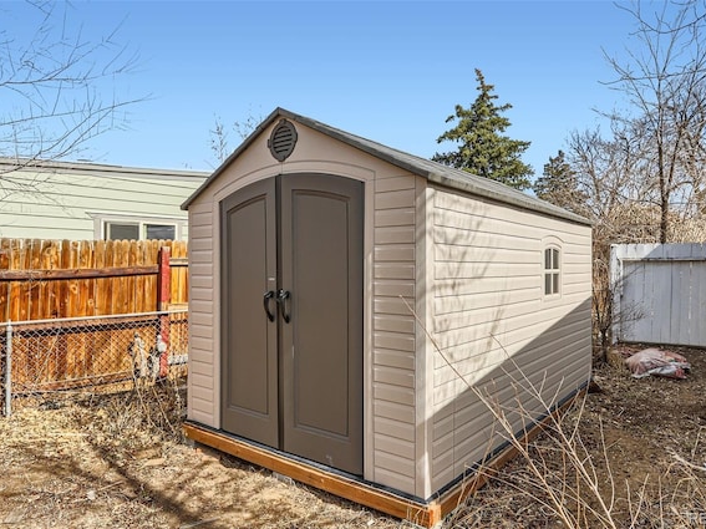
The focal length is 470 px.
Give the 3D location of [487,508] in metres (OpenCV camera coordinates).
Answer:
(0.87, 1.57, 3.03)

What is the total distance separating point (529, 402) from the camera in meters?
4.06

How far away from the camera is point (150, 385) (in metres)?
5.10

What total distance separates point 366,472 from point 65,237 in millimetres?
5461

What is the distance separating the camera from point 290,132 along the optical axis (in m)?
3.50

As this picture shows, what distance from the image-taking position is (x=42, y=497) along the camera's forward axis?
3.40 m

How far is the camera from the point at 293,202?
347 centimetres

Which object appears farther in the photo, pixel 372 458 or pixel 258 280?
pixel 258 280

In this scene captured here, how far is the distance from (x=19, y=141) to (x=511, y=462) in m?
5.57

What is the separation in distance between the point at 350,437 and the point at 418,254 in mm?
1289

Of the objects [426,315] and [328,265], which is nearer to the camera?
[426,315]

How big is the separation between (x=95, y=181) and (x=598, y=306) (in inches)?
305

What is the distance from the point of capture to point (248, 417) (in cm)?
378

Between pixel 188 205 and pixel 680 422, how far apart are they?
17.1ft

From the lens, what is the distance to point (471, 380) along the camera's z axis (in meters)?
3.20

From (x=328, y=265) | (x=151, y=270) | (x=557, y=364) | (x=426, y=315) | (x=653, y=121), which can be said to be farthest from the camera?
(x=653, y=121)

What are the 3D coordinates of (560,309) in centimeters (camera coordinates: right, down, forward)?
(215, 46, 482)

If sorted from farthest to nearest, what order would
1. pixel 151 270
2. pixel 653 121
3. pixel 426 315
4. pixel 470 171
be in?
pixel 470 171 → pixel 653 121 → pixel 151 270 → pixel 426 315

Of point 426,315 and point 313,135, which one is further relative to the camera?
point 313,135

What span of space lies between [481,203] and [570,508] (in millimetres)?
2148

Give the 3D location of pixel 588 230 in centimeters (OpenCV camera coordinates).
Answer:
(284, -41, 562)

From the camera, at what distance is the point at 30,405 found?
5.35 metres

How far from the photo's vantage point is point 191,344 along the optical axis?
4278mm
